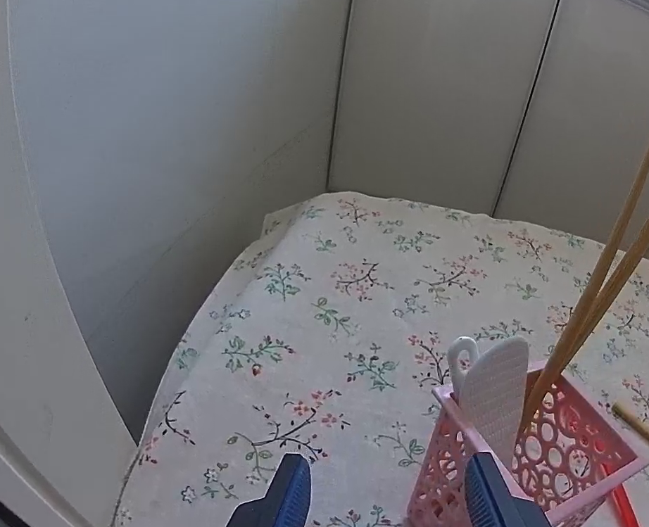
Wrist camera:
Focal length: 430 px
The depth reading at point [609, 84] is 70.8cm.
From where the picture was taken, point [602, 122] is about 75.6cm away.
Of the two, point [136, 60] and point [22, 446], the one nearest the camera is point [22, 446].
